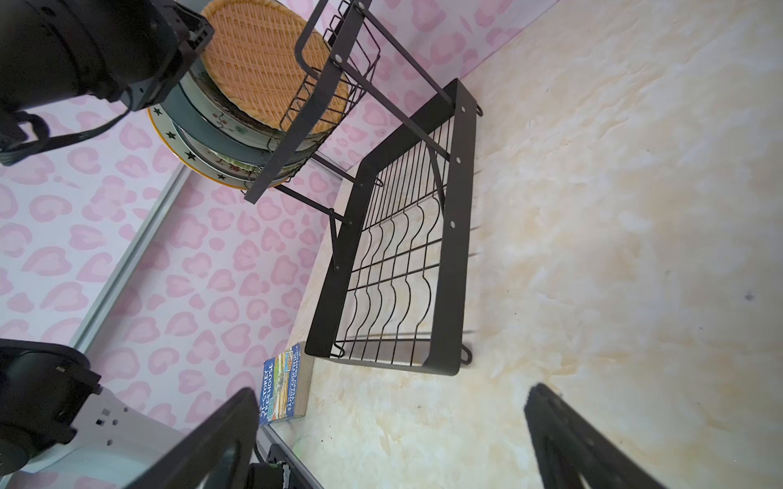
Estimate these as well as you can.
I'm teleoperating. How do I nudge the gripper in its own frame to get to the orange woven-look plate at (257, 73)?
15.4 cm left; 11.3 cm up; 32.1 cm forward
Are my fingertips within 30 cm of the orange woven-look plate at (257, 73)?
No
